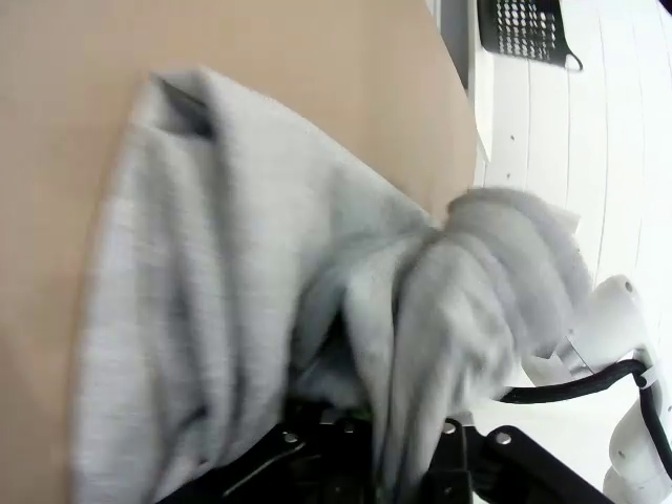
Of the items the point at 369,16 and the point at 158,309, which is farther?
the point at 369,16

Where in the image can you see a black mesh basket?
(522,29)

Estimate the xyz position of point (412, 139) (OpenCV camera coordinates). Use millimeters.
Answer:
(59, -90, 278)

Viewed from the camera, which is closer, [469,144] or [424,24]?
[424,24]

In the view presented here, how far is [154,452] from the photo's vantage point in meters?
0.090

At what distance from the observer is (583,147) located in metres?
1.357

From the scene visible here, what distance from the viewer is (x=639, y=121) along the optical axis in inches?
48.19

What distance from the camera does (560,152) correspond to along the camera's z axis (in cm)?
140.1

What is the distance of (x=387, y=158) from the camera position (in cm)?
23.2

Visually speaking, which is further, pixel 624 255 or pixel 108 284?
pixel 624 255

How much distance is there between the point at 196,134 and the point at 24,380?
2.81 inches

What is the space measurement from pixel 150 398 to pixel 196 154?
64 millimetres

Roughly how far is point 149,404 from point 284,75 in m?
0.115

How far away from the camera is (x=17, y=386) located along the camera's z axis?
0.055m

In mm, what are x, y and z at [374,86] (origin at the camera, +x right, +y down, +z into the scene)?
(22, -96, 199)

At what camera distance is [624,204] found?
1319 mm

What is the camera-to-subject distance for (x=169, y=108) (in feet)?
0.275
